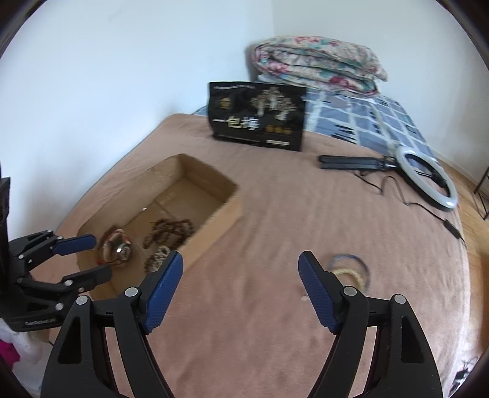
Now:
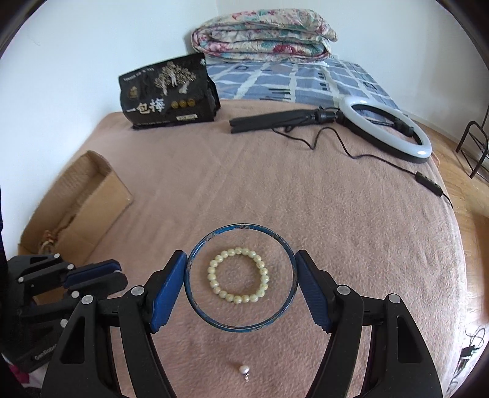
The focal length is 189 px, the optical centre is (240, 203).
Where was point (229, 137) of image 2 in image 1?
[320, 172]
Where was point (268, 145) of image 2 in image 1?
[352, 186]
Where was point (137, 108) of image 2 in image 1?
[226, 120]
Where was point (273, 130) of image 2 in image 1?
[352, 172]
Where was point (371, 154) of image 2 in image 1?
[417, 202]
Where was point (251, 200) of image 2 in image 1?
[349, 232]
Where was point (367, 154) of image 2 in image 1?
[415, 202]
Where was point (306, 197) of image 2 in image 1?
[382, 233]
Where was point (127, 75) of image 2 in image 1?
[219, 84]
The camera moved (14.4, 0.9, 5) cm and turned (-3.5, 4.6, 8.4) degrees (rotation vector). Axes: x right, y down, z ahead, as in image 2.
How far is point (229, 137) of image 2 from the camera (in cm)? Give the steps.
Same point in image 1: (320, 172)
Lens distortion: too large to triangulate
Depth by eye ~ 31.8 cm
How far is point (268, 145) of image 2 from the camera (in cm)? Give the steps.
Same point in image 1: (352, 186)
Lens distortion: too large to triangulate
Depth by eye ~ 29.2 cm
